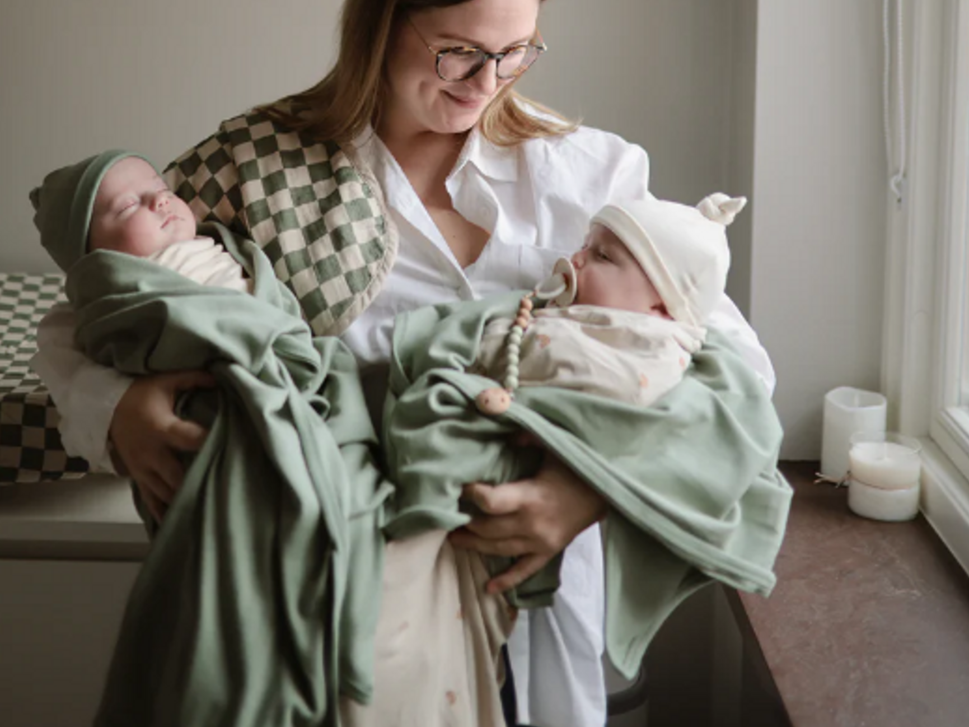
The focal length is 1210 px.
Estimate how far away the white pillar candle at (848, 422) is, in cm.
219.5
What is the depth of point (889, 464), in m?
2.057
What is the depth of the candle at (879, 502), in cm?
205.7
